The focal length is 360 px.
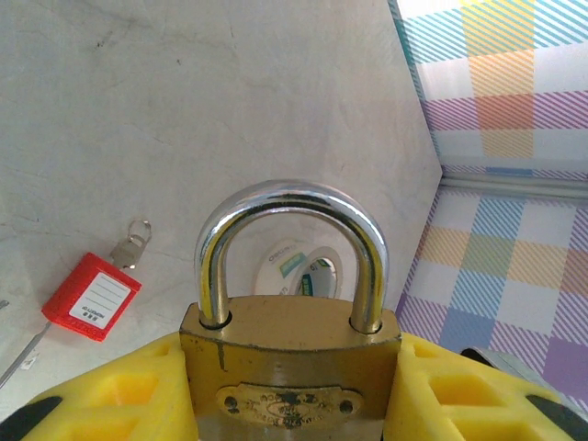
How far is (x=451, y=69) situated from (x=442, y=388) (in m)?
0.64

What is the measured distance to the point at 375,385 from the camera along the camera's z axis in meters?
0.08

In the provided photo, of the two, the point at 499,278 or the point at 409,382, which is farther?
the point at 499,278

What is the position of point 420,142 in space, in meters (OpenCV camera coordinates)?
(0.248, -0.148, 0.677)

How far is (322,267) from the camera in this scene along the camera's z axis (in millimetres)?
413

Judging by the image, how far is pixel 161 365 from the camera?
74 mm

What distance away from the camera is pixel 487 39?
523mm

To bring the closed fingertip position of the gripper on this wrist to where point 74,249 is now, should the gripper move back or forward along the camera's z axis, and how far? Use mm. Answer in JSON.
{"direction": "forward", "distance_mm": 140}

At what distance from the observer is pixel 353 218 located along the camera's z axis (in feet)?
0.25

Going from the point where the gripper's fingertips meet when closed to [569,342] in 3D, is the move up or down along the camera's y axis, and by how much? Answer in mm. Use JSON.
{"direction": "down", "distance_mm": 176}

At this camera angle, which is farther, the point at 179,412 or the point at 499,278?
the point at 499,278

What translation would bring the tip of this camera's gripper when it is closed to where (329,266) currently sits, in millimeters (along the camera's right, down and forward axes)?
(45, 15, 312)

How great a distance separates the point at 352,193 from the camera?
50.3 centimetres

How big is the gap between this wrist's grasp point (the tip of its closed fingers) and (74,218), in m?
0.20

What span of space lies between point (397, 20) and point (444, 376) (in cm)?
59.3

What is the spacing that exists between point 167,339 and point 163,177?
0.21 m

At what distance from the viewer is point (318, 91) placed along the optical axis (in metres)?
0.41

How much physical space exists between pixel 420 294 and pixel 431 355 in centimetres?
76.5

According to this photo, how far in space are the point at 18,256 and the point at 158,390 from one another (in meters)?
0.20

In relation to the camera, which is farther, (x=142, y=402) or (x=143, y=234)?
(x=143, y=234)

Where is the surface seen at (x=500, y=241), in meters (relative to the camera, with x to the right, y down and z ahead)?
(0.448, 0.041, 0.758)

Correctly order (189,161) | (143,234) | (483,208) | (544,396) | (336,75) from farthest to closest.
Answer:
(483,208) > (336,75) > (189,161) > (143,234) > (544,396)

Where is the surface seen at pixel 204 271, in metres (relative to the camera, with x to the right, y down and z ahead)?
(-0.018, 0.011, 0.077)

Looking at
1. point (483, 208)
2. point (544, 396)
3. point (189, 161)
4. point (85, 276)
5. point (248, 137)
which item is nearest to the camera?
point (544, 396)

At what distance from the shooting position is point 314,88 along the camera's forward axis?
1.317ft

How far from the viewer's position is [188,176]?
0.956 feet

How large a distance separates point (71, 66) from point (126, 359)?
20.8cm
